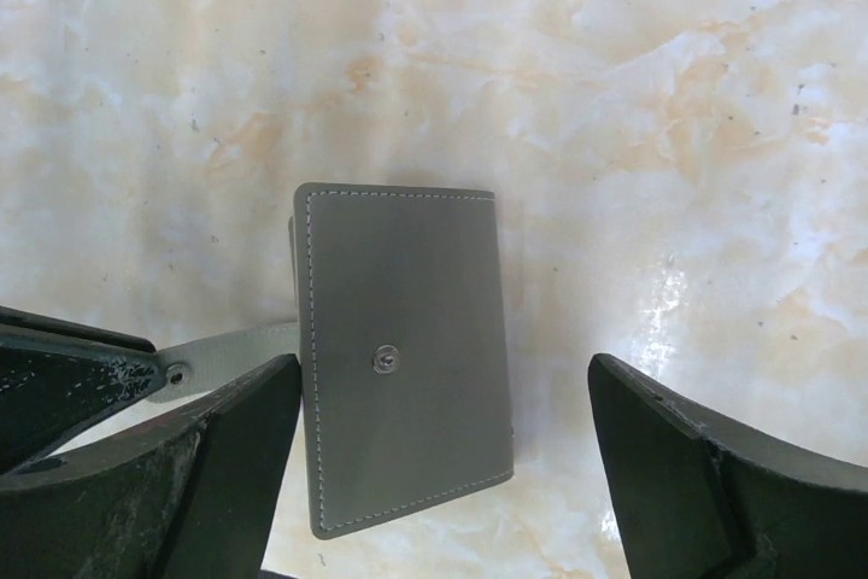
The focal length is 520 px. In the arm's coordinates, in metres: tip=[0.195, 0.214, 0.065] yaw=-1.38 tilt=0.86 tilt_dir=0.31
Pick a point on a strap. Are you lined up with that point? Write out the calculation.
Strap: at (204, 362)
Spot straight below the gripper: (455, 354)
Offset right in the picture ~ -0.089 m
Offset up in the picture ~ -0.005 m
Picture right, in the arm's axes = (cos(yaw), sin(yaw)) = (cos(-1.38), sin(-1.38)) = (0.190, -0.982)
Picture up, in the arm's axes = (-sin(yaw), cos(yaw)) = (0.982, 0.190)
Move = offset right * picture right + offset up * picture up = -0.089 * (0.190, -0.982) + (-0.005) * (0.982, 0.190) = (-0.022, 0.086) m
New position = tip + move = (0.195, 0.214) + (-0.022, 0.086) = (0.173, 0.300) m
Length of the move = sqrt((-0.022)**2 + 0.086**2) = 0.089 m
Lined up (within 0.02 m)? 0.089 >= 0.02, so no
